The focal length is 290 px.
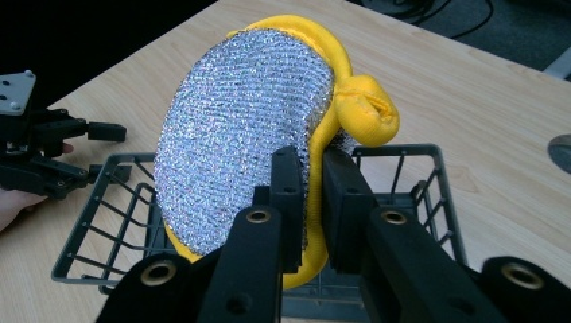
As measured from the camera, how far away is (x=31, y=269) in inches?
11.71

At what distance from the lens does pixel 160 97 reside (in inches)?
15.92

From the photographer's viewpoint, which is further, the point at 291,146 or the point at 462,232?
the point at 462,232

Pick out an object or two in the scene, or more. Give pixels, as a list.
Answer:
- wire basket [101, 202]

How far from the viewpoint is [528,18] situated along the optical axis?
1.300 m

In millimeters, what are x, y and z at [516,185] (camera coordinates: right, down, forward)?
(209, 22, 262)

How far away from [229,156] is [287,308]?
0.542 feet

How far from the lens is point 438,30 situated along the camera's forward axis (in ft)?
4.433

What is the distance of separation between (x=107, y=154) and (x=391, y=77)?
0.365m

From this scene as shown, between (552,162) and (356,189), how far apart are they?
0.299m

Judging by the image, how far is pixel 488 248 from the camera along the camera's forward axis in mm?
238

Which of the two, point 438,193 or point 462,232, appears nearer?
point 462,232

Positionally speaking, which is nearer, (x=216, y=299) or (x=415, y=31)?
(x=216, y=299)

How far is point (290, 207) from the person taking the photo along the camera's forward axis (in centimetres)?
7.6

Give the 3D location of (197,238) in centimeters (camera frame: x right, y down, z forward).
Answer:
(-3.7, 3.3, 12.5)

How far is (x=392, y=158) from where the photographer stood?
296 mm

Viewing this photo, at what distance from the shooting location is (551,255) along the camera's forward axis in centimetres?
22.8

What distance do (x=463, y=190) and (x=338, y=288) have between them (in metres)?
0.148
